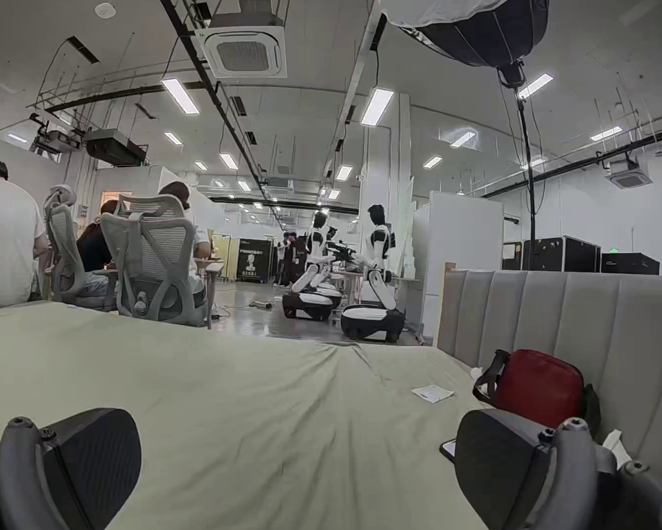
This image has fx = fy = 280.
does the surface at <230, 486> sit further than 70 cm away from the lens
no

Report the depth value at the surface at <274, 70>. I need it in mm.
3064 mm

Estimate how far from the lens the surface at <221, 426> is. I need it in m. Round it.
0.43 m

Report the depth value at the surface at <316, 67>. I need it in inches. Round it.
194 in

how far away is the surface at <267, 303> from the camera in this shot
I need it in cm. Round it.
457 cm

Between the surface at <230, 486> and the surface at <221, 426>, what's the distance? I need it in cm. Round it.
16 cm

